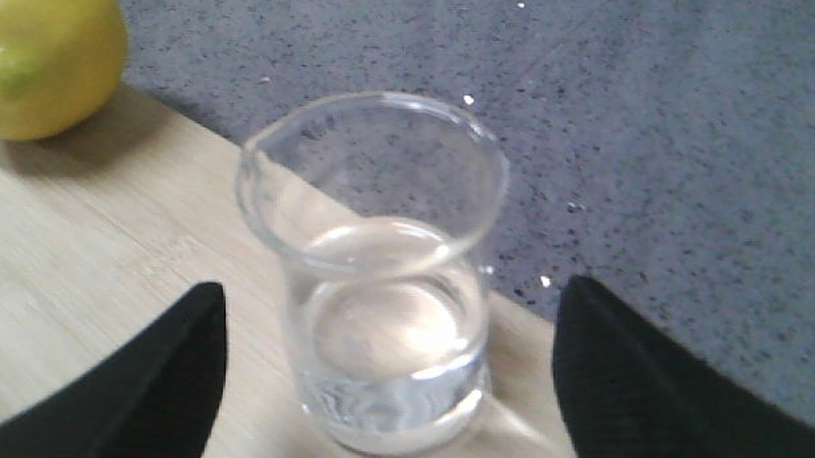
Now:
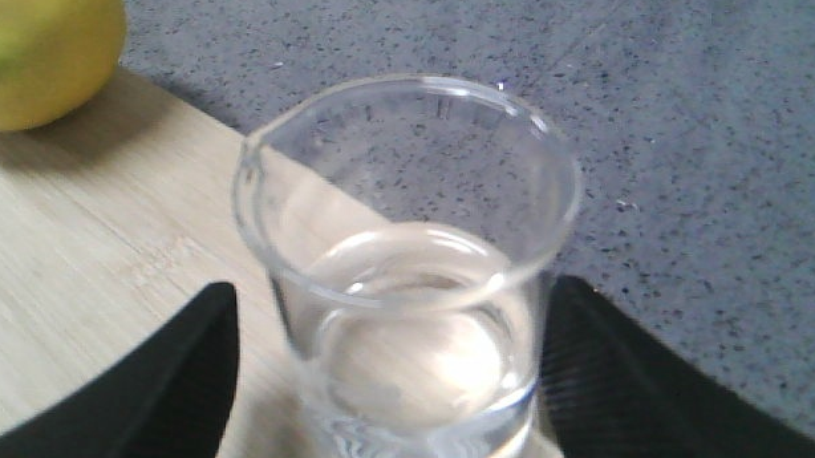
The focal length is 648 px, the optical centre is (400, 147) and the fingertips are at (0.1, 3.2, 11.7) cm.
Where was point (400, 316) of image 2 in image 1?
[372, 283]
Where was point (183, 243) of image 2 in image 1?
[185, 240]
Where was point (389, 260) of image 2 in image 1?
[365, 251]
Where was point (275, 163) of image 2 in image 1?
[268, 166]
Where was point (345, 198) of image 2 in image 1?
[327, 199]
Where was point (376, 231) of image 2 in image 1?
[353, 226]
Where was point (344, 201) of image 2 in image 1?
[325, 202]
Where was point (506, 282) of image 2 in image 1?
[449, 252]
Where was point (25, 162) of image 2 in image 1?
[39, 169]
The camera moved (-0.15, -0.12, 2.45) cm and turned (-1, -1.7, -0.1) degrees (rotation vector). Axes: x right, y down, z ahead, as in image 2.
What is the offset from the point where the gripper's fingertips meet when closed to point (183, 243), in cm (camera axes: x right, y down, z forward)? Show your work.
Match in image 1: (185, 240)
Lens distortion: small
Without the rotation = (185, 240) rotated by (1, 1.7, 0.1) degrees = (206, 227)
Disparity in x = 206 - 183 = 23 px
Pixels from centre = 206 - 400 = -194 px
Depth = (focal length * move right - pixels from centre * move ahead) / disparity = (648 * (-0.15) - (-194) * 2.45) / 23 = (-97.2 - (-475.3)) / 23 = 378.1 / 23 = 16.4 cm
Right of the camera = (x - centre x) * depth / focal length = (183 - 400) * 16.4 / 648 = -5.5 cm
Down from the camera = (y - centre y) * depth / focal length = (243 - 147) * 16.4 / 648 = 2.4 cm
Offset = (right, down, depth) - fingertips = (-5.5, 2.4, 16.4) - (0.1, 3.2, 11.7) = (-5.6, -0.8, 4.7) cm
Would closing now pinch that exact spot? no
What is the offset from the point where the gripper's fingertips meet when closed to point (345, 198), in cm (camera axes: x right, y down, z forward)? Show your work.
Match in image 1: (327, 199)
Lens distortion: small
Without the rotation = (327, 199) rotated by (1, 1.7, 0.1) degrees = (346, 187)
Disparity in y = 187 - 198 = -11 px
Pixels from centre = 187 - 147 = 40 px
Depth = (focal length * move down - pixels from centre * move ahead) / disparity = (648 * (-0.12) - 40 * 2.45) / (-11) = (-77.76 - 98) / (-11) = -175.76 / (-11) = 16.0 cm
Right of the camera = (x - centre x) * depth / focal length = (345 - 400) * 16.0 / 648 = -1.4 cm
Down from the camera = (y - centre y) * depth / focal length = (198 - 147) * 16.0 / 648 = 1.3 cm
Offset = (right, down, depth) - fingertips = (-1.4, 1.3, 16.0) - (0.1, 3.2, 11.7) = (-1.5, -1.9, 4.3) cm
Would closing now pinch that exact spot? no
